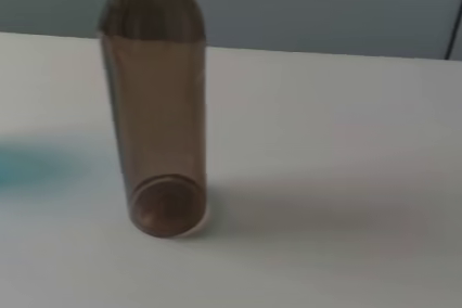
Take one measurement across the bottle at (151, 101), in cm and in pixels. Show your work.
Actual span ≈ 5.8 cm
Endpoints: (111, 102), (204, 101)
Span in the image = sqrt((204 - 111)^2 + (102 - 101)^2) = 93 px
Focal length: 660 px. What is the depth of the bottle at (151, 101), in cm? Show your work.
Depth = focal length * actual span / span in the image = 660 * 5.8 / 93 = 41.2 cm
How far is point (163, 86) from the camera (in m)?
0.38
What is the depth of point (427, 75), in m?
0.62
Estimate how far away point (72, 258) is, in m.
0.48
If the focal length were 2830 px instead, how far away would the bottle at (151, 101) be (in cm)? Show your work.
Depth = focal length * actual span / span in the image = 2830 * 5.8 / 93 = 176.5 cm
